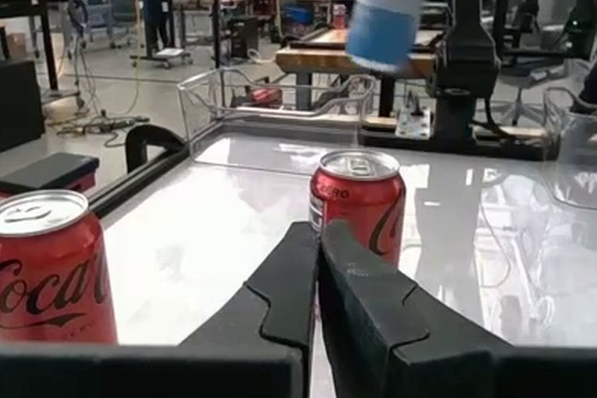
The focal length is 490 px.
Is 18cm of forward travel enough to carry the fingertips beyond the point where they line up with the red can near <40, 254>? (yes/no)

yes

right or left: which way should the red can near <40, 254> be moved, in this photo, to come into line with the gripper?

right

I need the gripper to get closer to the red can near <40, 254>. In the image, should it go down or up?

down

